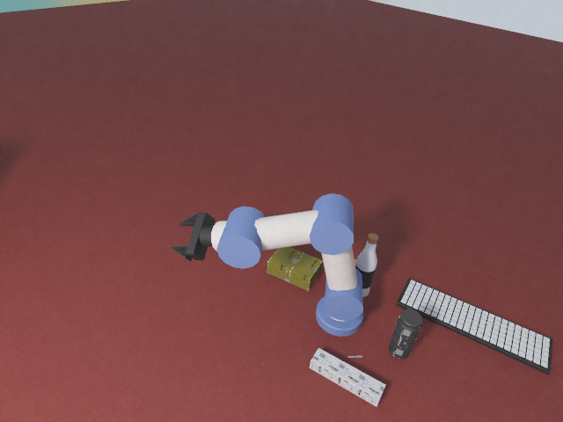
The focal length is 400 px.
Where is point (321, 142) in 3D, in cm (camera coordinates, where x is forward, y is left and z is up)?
(212.3, -21.0, 35.8)

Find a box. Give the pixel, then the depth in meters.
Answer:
[295,267], 1.304 meters

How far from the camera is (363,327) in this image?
120.0cm

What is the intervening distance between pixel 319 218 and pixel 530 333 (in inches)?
30.21

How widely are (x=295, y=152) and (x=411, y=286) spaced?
3.136 ft

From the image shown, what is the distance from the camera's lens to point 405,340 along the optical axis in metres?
1.067

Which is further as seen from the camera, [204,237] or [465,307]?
[465,307]

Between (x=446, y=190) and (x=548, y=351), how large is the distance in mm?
834

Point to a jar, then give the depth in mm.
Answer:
(405, 333), 1052 mm

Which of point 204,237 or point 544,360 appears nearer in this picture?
point 204,237

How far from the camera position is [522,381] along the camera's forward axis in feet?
3.571

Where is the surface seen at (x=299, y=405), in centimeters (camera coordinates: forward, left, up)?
(100.2, -4.5, -48.3)

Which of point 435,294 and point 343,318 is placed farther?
point 435,294

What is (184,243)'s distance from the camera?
1447 millimetres

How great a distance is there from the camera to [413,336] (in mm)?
1053

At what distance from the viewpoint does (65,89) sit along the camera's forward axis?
2.509 m

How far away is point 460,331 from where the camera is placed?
119.1 centimetres

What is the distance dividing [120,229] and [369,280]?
2.984 ft

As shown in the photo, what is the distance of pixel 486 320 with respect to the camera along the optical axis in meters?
1.228

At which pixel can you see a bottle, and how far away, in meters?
[368,263], 1.206 meters
